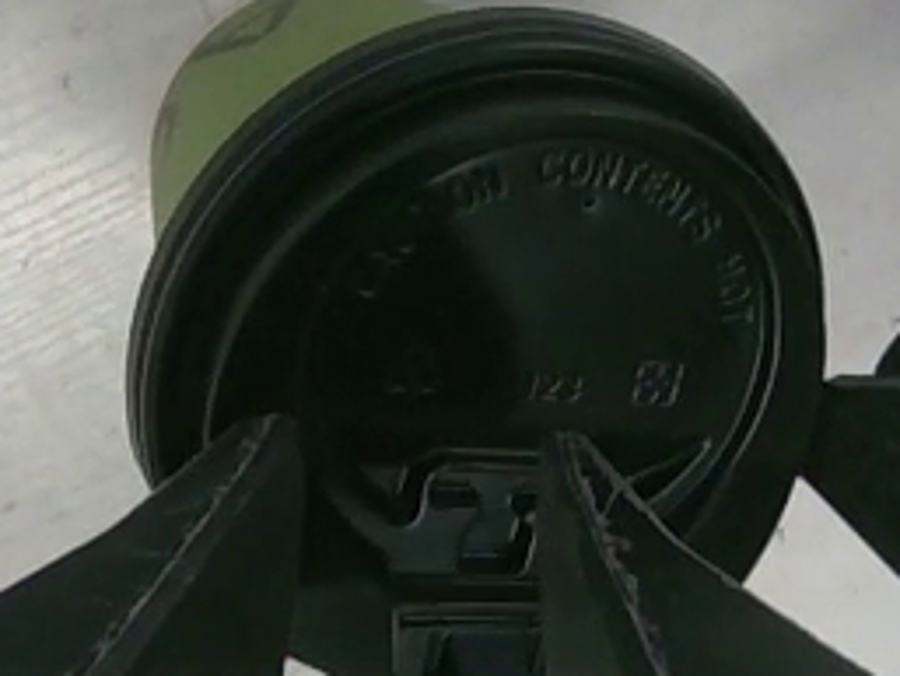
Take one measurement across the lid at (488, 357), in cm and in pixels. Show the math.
Physical size ≈ 8.4 cm
Edge pixels: (136, 315), (814, 397)
Size in pixels = √((814 − 136)² + (397 − 315)²) = 683 px
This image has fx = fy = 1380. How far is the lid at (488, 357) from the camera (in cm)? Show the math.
Distance from the camera = focal length × physical size ÷ size in pixels = 1380 × 8.4 ÷ 683 = 17.0 cm
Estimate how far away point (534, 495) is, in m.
0.165
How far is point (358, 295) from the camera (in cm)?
15.2
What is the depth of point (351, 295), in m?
0.151
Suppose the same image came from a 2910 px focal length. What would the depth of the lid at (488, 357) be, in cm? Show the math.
Distance from the camera = focal length × physical size ÷ size in pixels = 2910 × 8.4 ÷ 683 = 35.8 cm
